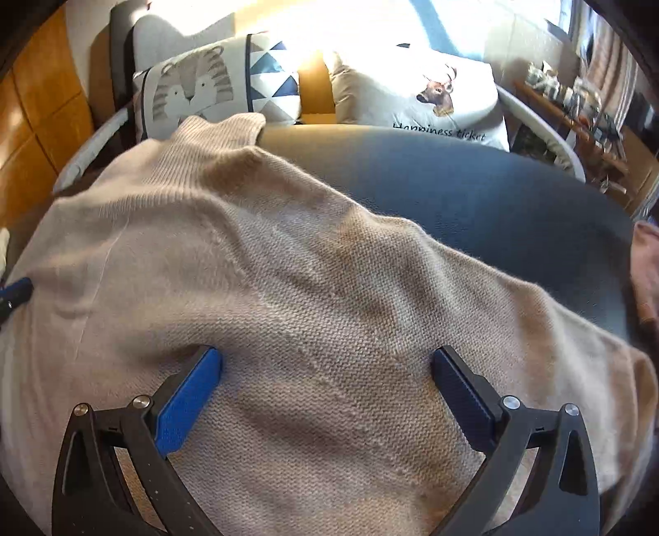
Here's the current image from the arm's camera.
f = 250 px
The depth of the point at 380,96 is 45.4 cm.
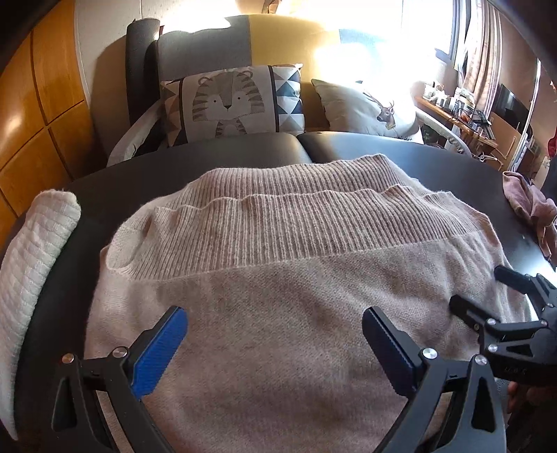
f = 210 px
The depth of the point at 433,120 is 64.8 cm.
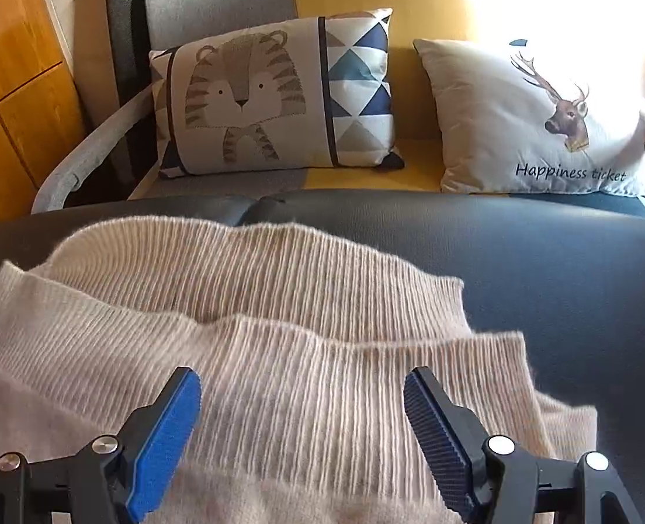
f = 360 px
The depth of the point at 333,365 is 16.3 cm.
